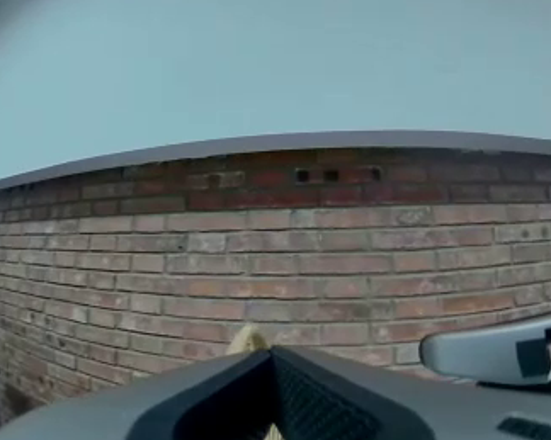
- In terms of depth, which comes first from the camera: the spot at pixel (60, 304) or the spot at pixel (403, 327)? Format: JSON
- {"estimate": "spot at pixel (403, 327)"}
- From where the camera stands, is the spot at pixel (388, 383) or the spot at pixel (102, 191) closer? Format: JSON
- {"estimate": "spot at pixel (388, 383)"}
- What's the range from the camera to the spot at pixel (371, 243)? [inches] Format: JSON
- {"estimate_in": 24.6}
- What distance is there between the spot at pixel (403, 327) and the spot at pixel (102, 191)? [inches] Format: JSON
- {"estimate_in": 38.4}
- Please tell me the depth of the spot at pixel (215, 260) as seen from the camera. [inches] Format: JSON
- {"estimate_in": 26.1}
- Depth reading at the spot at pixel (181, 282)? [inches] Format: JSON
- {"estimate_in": 26.2}
